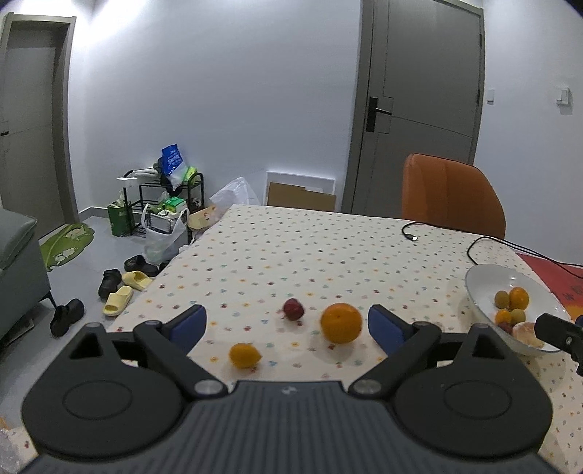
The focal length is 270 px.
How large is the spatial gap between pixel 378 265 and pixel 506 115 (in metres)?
1.489

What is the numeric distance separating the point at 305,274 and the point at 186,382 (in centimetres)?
32.0

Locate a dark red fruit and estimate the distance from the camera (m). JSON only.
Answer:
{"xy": [293, 309], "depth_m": 0.284}

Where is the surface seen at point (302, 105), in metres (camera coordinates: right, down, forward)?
(0.085, -0.873, 1.554)

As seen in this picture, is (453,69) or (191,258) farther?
(453,69)

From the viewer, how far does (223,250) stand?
1.371 ft

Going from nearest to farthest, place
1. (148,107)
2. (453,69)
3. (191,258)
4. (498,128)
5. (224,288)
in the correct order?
(224,288) < (191,258) < (498,128) < (453,69) < (148,107)

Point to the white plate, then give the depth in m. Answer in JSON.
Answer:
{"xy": [481, 281], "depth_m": 0.338}

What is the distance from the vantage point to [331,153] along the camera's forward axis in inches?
65.38

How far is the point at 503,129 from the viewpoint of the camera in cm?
110.7

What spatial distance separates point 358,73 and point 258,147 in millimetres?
812

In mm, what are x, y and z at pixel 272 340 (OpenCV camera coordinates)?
(-17, 97, 264)

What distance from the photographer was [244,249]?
0.424 m

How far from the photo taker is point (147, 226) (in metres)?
1.608

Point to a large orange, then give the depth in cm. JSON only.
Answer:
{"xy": [341, 323], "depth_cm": 25.1}

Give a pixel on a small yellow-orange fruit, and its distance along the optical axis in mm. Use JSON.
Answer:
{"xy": [245, 354], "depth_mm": 222}

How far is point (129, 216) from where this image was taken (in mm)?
1878

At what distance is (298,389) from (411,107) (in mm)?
1814

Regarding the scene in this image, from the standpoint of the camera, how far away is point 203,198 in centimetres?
191.6

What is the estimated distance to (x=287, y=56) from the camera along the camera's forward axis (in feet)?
4.666

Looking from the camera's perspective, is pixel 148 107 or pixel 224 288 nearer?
pixel 224 288

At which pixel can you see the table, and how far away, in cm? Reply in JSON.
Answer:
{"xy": [292, 248], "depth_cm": 44.3}
